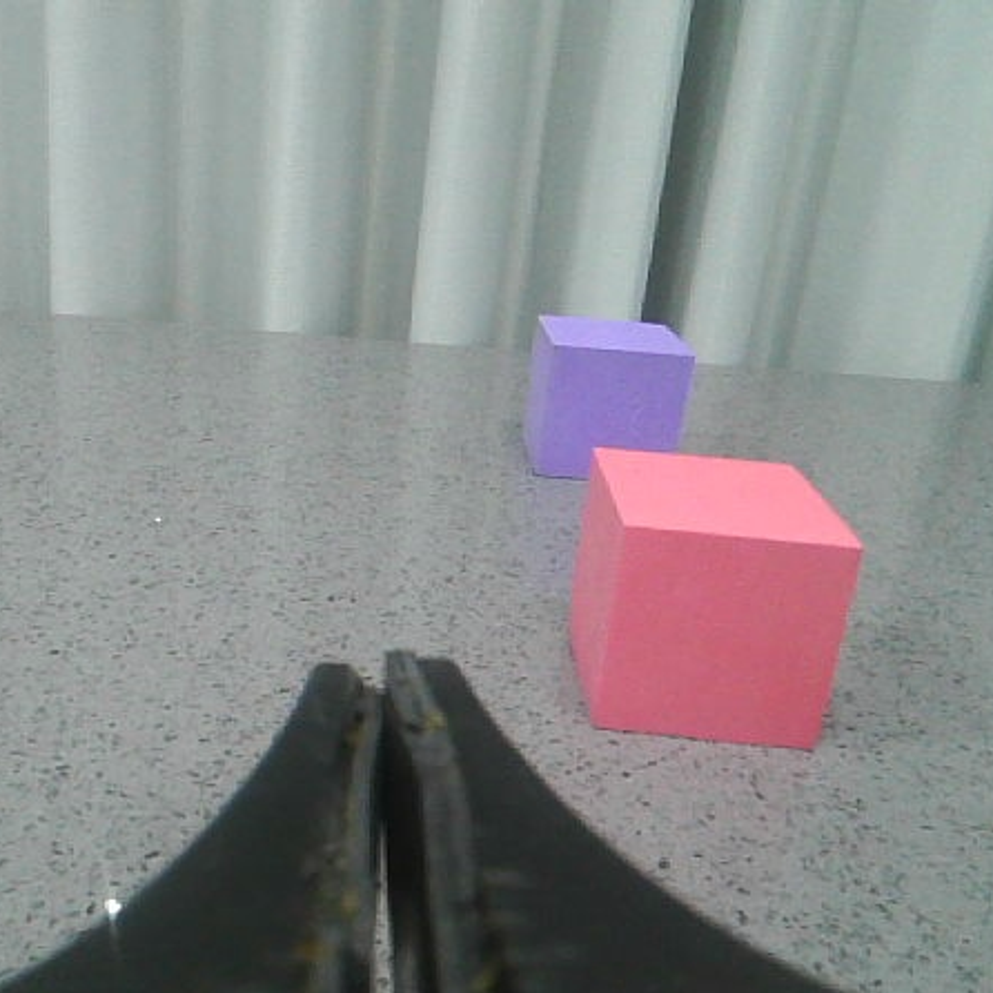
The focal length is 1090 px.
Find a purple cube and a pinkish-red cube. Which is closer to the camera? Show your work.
Purple cube: pixel (611, 379), depth ~ 46.6 cm
Pinkish-red cube: pixel (715, 568), depth ~ 27.6 cm
Comparison: 27.6 < 46.6
Closer: pinkish-red cube
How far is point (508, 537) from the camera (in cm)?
41.3
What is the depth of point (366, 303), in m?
0.719
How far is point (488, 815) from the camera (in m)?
0.084
